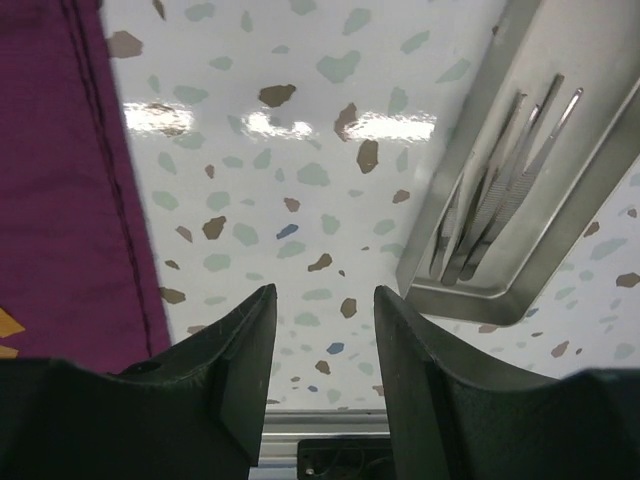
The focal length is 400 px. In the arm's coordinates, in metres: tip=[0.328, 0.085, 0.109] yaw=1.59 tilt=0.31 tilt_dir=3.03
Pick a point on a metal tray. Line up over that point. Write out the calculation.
Metal tray: at (585, 40)
Where the gripper would land: (318, 185)
Error right in the picture ≈ 0.134 m
Error up in the picture ≈ 0.078 m
Picture right, in the arm's axes = (cos(yaw), sin(yaw)) = (cos(1.59), sin(1.59)) = (-0.019, 1.000)
Picture up, in the arm's axes = (-sin(yaw), cos(yaw)) = (-1.000, -0.019)
Move = error right × picture right + error up × picture up = 0.134 × (-0.019, 1.000) + 0.078 × (-1.000, -0.019) = (-0.081, 0.133) m
New position = tip + move = (0.328, 0.085) + (-0.081, 0.133) = (0.247, 0.218) m
Distance to move = √((-0.081)² + 0.133²) = 0.156 m
Already lined up (within 0.02 m)? 0.156 ≥ 0.02, so no
